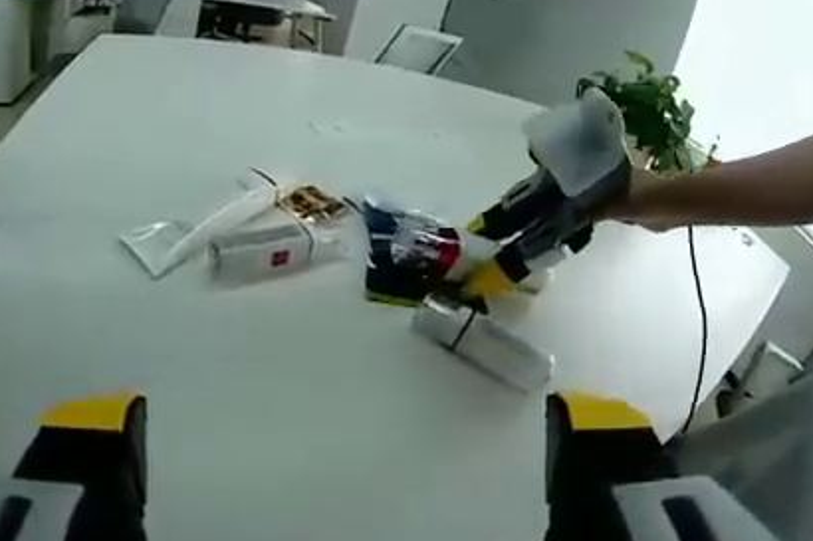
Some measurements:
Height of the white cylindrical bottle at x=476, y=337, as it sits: 3.1 cm.
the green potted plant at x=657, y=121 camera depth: 84.8 cm.
